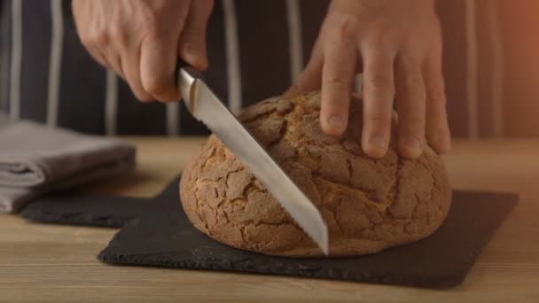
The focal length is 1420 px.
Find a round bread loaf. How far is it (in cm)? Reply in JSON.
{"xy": [324, 177], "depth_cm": 108.1}
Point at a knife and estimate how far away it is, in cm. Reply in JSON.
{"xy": [251, 154], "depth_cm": 106.3}
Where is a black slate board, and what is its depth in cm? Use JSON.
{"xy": [200, 251], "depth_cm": 109.3}
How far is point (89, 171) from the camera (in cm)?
134.5
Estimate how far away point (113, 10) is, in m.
1.233
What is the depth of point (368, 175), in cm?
108.2
